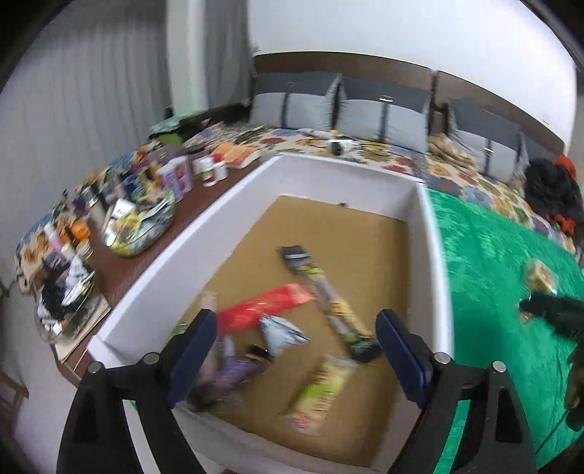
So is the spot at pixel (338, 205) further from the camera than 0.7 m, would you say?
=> nope
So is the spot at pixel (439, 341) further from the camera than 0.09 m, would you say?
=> yep
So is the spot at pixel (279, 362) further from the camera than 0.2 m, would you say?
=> yep
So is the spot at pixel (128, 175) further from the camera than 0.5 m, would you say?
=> yep
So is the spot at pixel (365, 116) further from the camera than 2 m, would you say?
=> nope
